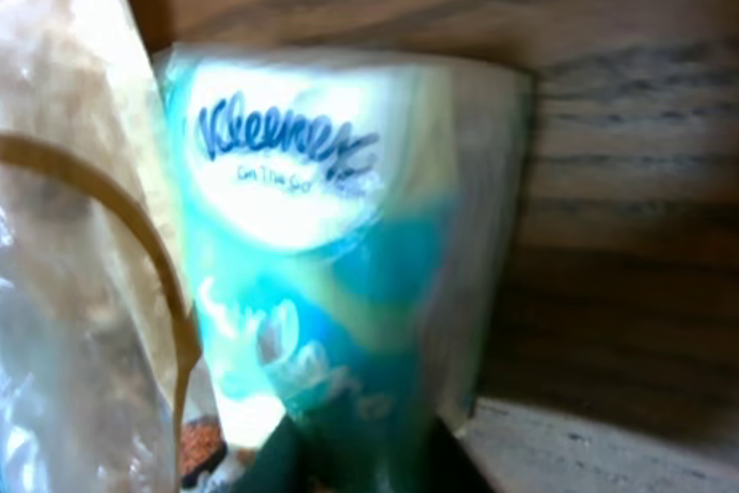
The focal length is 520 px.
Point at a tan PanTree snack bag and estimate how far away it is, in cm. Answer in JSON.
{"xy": [39, 129], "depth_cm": 10.4}
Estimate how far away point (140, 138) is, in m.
0.115
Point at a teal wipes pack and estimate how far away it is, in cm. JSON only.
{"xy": [346, 151], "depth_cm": 6.5}
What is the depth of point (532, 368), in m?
0.094
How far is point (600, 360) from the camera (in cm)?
8.6
